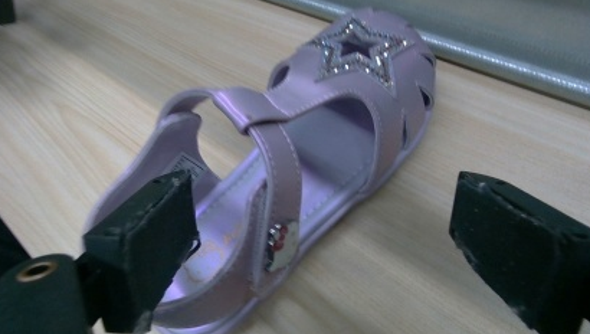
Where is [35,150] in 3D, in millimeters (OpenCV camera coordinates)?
(-168, -11, 200)

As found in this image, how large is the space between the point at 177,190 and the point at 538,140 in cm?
16.1

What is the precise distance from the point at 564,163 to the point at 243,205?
146mm

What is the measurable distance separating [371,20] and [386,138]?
0.187ft

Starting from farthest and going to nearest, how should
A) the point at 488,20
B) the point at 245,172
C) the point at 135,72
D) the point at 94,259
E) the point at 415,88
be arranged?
the point at 135,72 → the point at 488,20 → the point at 245,172 → the point at 415,88 → the point at 94,259

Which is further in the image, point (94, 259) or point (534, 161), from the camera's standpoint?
point (534, 161)

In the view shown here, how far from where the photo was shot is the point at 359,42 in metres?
0.131

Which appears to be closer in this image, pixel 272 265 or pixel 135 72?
pixel 272 265

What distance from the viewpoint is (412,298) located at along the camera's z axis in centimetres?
12.5

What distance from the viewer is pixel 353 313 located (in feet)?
0.415

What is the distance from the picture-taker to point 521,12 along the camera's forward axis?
18.0 centimetres

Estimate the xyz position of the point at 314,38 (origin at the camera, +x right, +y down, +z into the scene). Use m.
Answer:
(0.009, -0.058, 0.141)

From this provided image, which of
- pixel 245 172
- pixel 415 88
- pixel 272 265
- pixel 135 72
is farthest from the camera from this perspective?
pixel 135 72

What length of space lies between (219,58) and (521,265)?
0.647 ft

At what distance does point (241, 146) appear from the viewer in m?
0.173

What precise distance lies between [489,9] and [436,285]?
0.538ft

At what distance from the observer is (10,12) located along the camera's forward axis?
209 millimetres

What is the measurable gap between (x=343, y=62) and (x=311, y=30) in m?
0.096

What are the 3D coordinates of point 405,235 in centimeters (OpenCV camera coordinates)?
(4.8, 3.0, 13.7)

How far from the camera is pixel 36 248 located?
0.166 m

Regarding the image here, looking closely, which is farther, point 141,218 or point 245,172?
point 245,172

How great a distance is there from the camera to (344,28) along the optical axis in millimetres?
138

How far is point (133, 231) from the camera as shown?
0.204 feet
